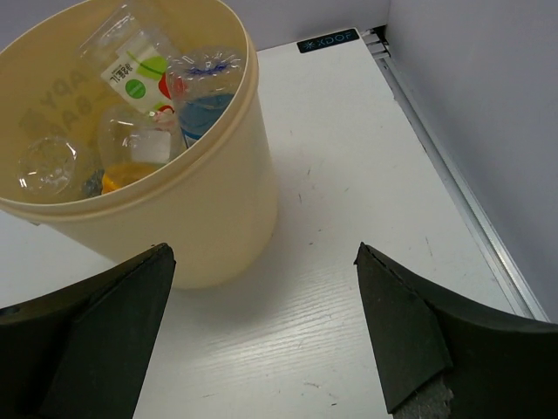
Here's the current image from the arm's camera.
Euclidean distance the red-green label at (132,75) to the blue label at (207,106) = 0.096 meters.
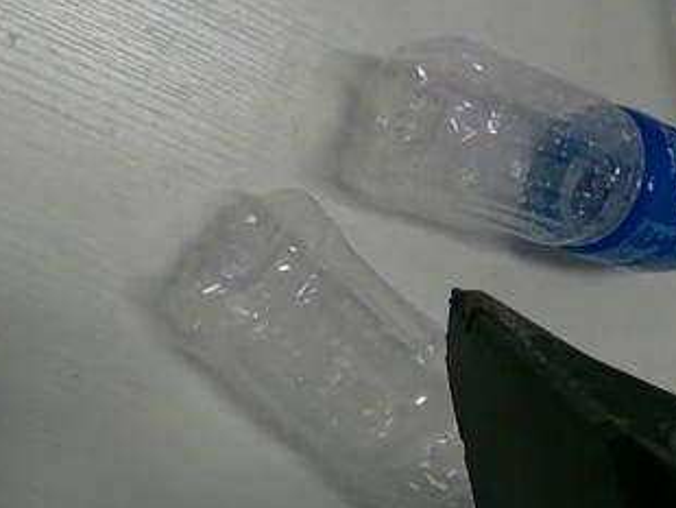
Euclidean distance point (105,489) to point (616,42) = 0.298 meters.
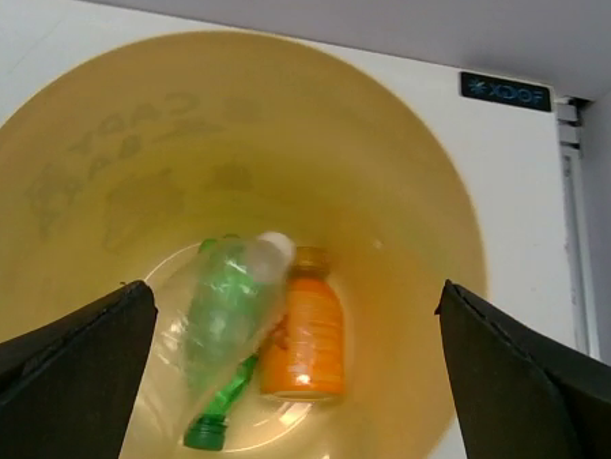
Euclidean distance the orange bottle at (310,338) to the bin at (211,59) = 0.219 meters.
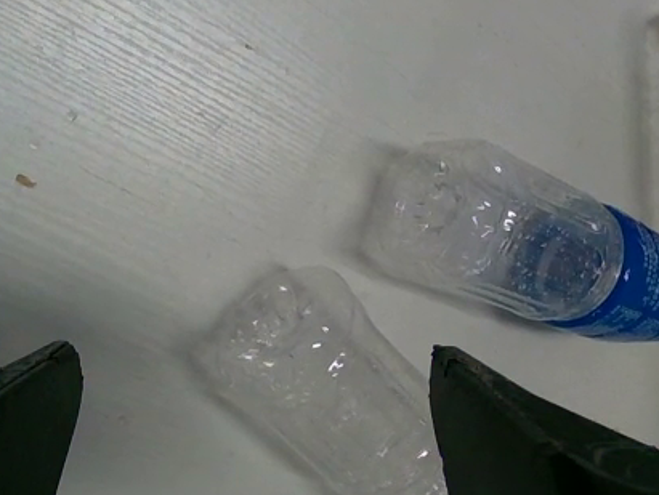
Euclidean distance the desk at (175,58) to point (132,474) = 0.175 meters.
